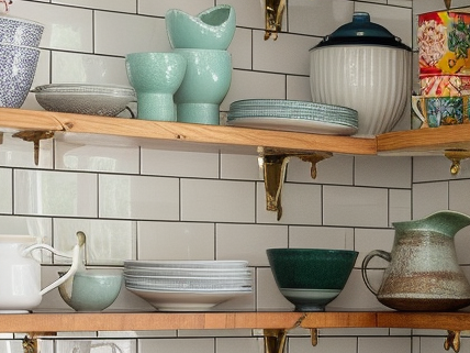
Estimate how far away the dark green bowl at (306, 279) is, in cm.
277.9
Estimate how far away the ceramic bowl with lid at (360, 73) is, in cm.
285.0
